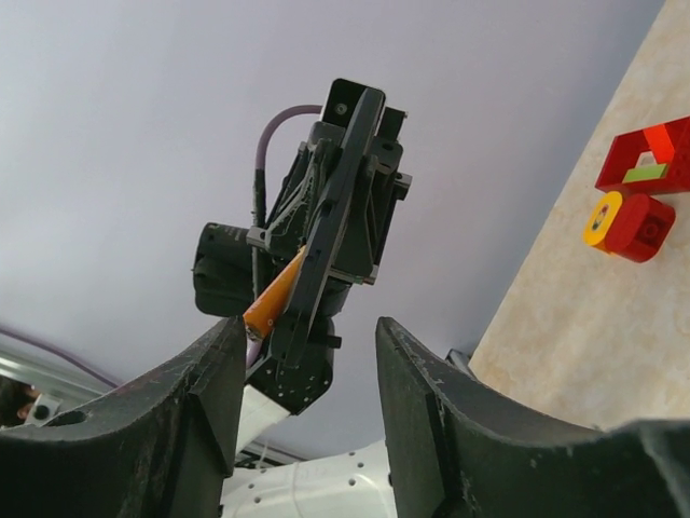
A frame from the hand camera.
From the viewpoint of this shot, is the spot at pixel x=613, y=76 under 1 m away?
Yes
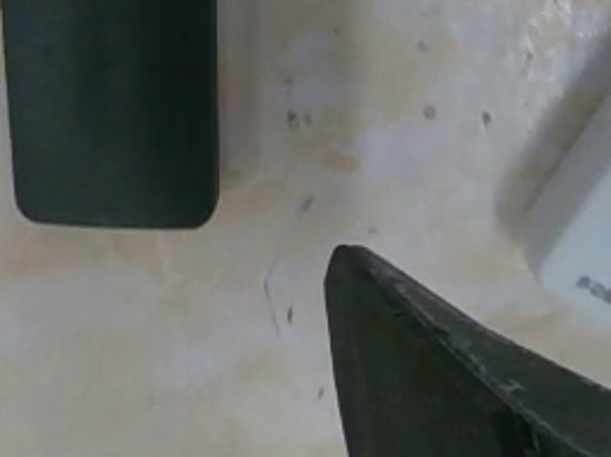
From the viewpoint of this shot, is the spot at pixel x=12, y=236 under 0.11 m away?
No
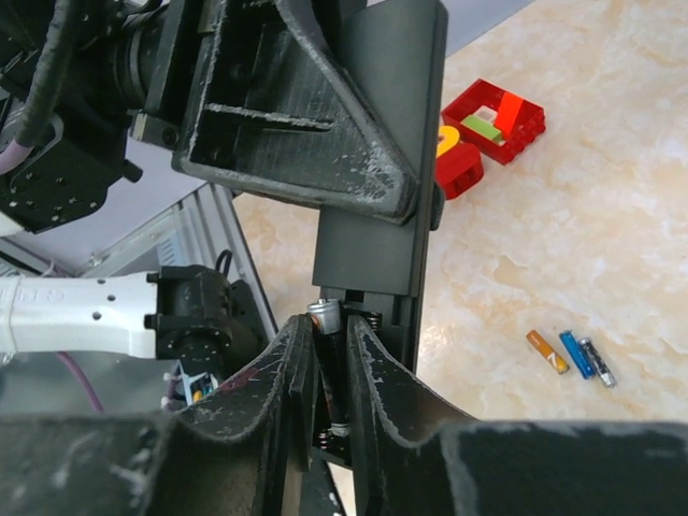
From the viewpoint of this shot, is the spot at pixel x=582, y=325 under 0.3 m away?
No
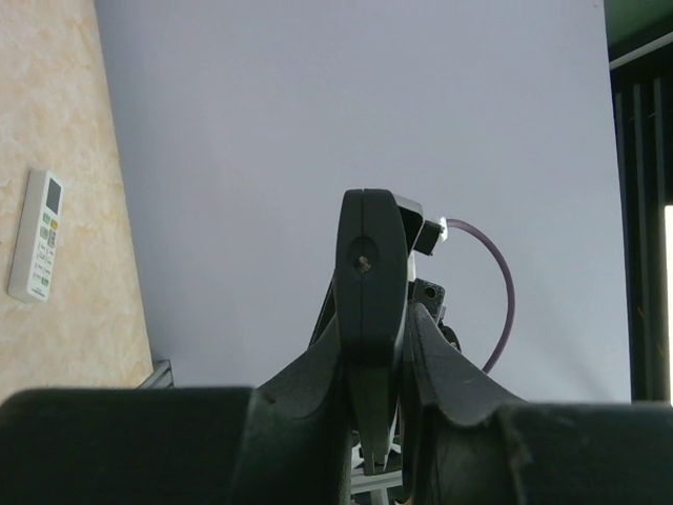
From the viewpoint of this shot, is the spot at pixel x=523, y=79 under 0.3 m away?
No
